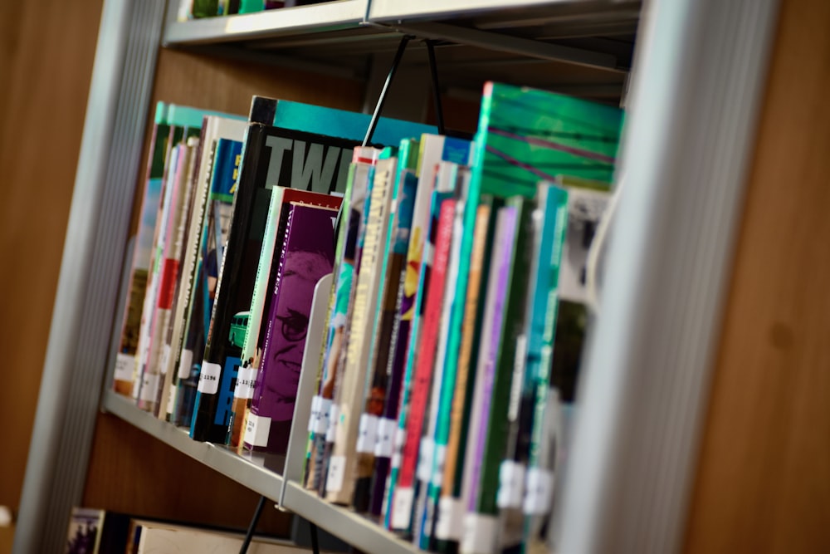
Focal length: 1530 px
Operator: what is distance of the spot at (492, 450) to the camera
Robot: 83.8 cm
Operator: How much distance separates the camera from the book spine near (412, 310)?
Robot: 92.7 cm
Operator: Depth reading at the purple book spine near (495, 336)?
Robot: 85.1 cm
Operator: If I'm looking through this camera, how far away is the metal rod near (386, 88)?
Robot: 110.5 cm
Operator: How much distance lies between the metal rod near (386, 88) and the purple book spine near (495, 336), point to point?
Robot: 31.3 cm
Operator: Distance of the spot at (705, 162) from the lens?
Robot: 78.9 cm
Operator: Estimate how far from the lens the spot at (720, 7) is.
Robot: 78.8 cm
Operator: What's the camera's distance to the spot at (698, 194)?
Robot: 78.8 cm
